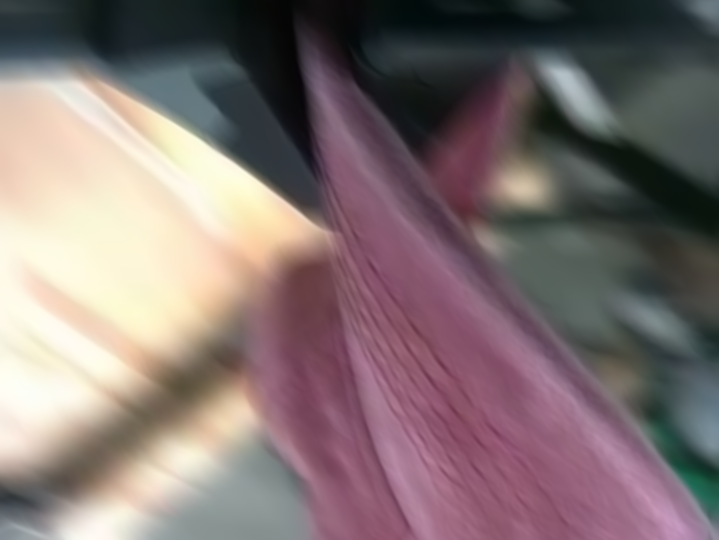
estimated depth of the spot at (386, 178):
70 millimetres
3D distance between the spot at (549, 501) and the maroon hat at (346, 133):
49 millimetres
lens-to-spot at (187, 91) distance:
64 millimetres
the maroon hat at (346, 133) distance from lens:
71 millimetres
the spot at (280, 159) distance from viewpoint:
81 millimetres
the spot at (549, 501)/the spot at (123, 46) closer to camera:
the spot at (123, 46)
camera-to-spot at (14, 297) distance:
544 millimetres
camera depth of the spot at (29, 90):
455 millimetres
